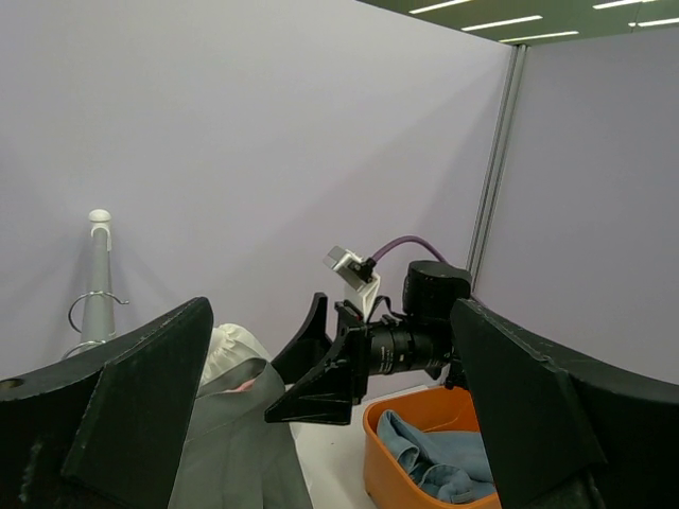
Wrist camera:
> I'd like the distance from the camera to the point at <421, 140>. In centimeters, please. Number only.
92.2
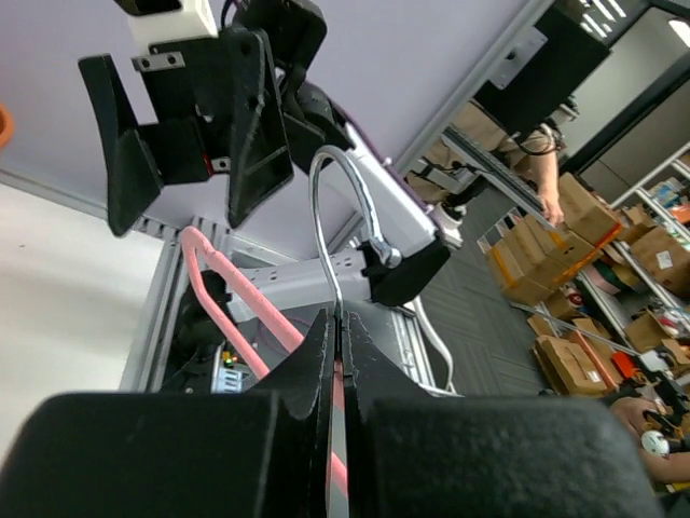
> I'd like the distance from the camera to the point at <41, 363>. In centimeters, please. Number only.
53.0
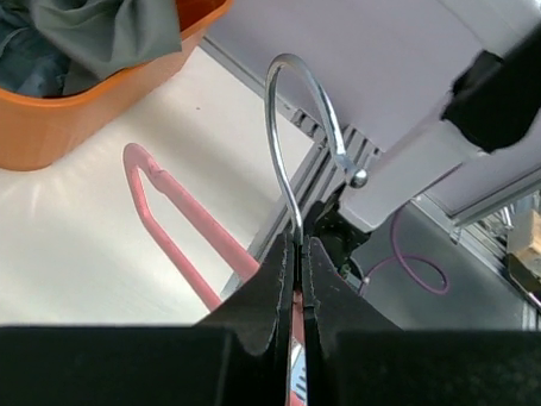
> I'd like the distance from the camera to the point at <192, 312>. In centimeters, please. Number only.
58.7
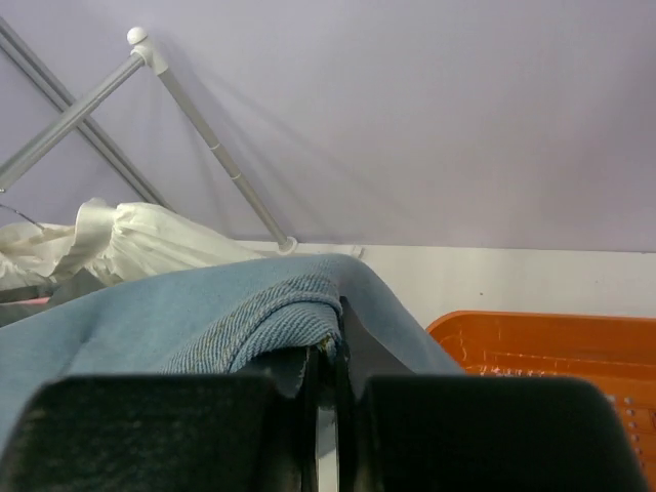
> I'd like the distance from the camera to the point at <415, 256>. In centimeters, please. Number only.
82.8
